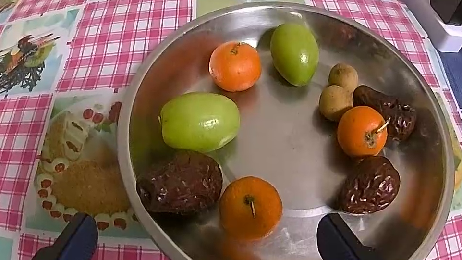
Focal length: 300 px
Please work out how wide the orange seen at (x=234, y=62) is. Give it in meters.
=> approximately 0.038m
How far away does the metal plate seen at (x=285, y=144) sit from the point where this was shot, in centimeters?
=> approximately 20.2cm
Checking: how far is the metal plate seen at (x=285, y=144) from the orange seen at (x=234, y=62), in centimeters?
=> approximately 6.8cm
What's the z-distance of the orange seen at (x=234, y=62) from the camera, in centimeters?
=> approximately 20.4cm
